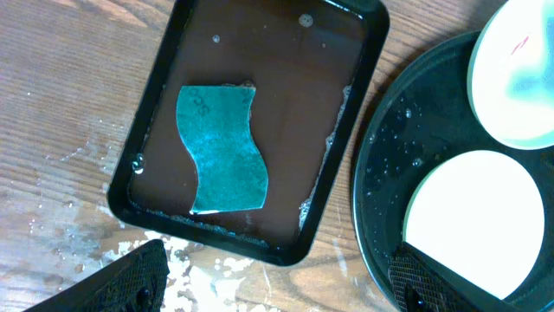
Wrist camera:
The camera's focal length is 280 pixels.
How close are the fingertips to the teal sponge at (221,147), distance-wise, in centimeters? Answer in a sentence.
From the end effector fingertips to the teal sponge at (221,147) it is 19.5 centimetres.
